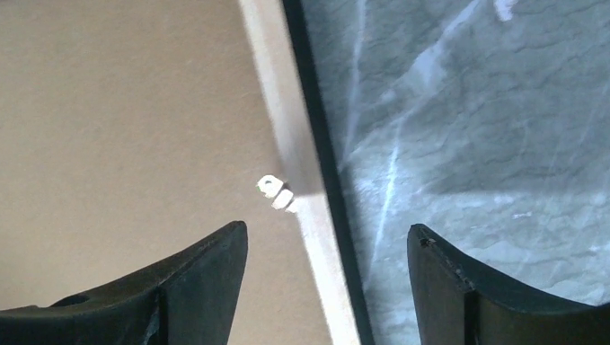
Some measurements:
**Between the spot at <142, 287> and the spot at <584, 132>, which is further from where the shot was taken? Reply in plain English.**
The spot at <584, 132> is deeper.

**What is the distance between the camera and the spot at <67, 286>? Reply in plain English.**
The camera is 10.9 in from the spot at <67, 286>.

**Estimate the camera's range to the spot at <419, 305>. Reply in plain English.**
Roughly 4.8 in from the viewpoint.

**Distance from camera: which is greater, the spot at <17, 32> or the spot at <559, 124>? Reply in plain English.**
Probably the spot at <17, 32>.

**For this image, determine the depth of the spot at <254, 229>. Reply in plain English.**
It's 7.9 in away.

